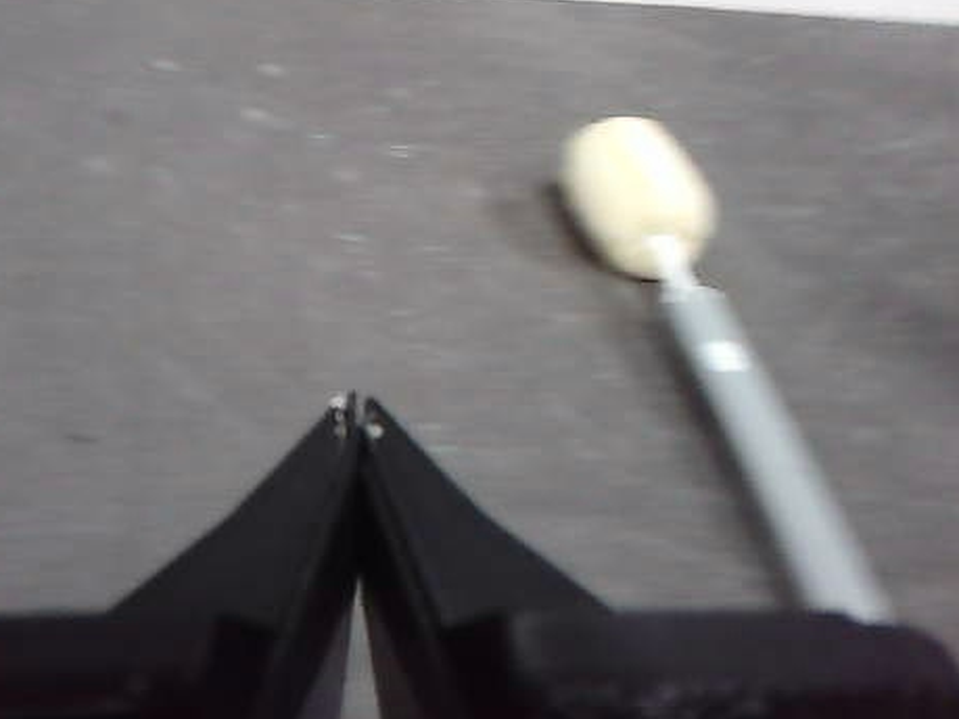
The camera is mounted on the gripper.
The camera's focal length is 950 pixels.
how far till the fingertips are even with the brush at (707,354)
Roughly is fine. 8 in.
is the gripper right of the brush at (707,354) No.
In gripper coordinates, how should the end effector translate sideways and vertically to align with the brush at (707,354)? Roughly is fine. 5 in right, then 4 in down.
